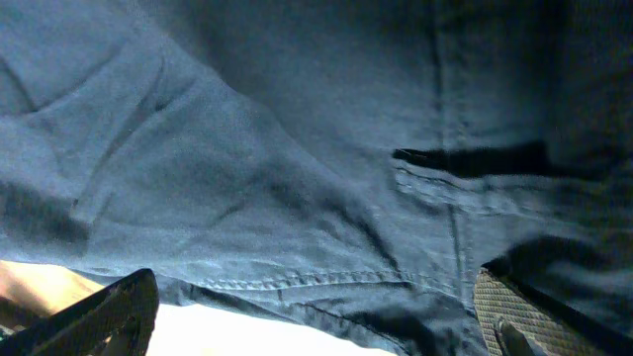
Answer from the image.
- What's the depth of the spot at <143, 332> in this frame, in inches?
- About 3.4 in.
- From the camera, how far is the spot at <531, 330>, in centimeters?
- About 7.1 cm.
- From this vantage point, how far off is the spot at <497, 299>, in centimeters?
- About 8.3 cm.
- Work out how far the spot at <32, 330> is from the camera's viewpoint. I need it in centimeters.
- About 6.0 cm.
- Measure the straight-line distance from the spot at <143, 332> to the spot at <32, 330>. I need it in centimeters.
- About 3.1 cm.
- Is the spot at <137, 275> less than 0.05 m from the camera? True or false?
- False.
